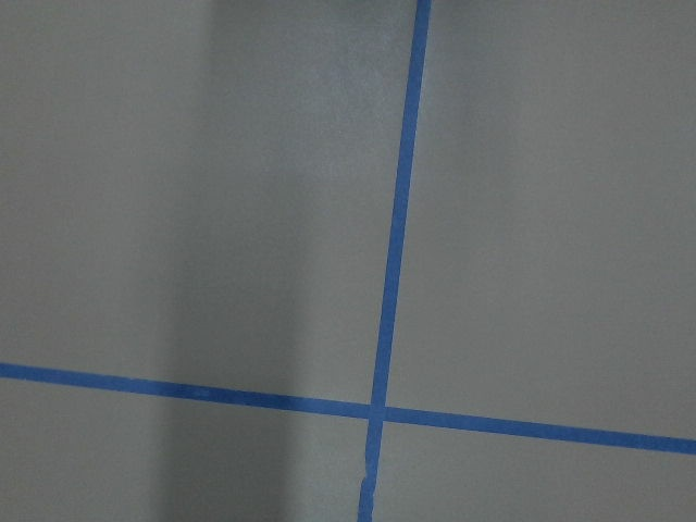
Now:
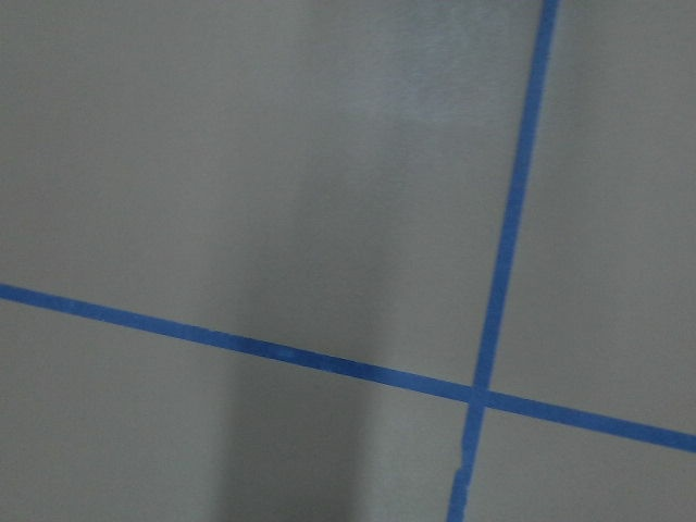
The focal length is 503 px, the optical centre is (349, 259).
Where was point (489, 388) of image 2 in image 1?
[386, 404]
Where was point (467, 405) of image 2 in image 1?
[367, 421]
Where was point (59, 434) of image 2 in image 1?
out of view
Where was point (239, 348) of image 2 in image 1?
[159, 391]
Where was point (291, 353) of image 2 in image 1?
[209, 391]
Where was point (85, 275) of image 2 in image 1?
[4, 335]
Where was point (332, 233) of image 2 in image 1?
[238, 278]
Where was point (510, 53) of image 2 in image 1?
[384, 110]
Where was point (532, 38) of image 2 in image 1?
[401, 96]
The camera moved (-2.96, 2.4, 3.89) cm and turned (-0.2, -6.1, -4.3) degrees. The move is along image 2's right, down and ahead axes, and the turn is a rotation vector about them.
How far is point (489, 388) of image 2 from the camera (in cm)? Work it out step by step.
In image 1: (386, 404)
Lens distortion: small
Corrected for the turn = (386, 404) rotated by (0.2, 6.1, 4.3) degrees = (429, 408)
Disparity in x = 429 − 489 = -60 px
Pixels from centre = 429 − 349 = 80 px
Depth = (focal length × move right − pixels from centre × move ahead) / disparity = (503 × (-2.96) − 80 × 3.89) / (-60) = (-1488.88 − 311.2) / (-60) = -1800.08 / (-60) = 30.0 cm
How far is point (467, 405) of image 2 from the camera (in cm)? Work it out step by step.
In image 1: (367, 421)
Lens distortion: small
Corrected for the turn = (367, 421) rotated by (0.2, 6.1, 4.3) degrees = (409, 423)
Disparity in x = 409 − 467 = -58 px
Pixels from centre = 409 − 349 = 60 px
Depth = (focal length × move right − pixels from centre × move ahead) / disparity = (503 × (-2.96) − 60 × 3.89) / (-58) = (-1488.88 − 233.4) / (-58) = -1722.28 / (-58) = 29.7 cm
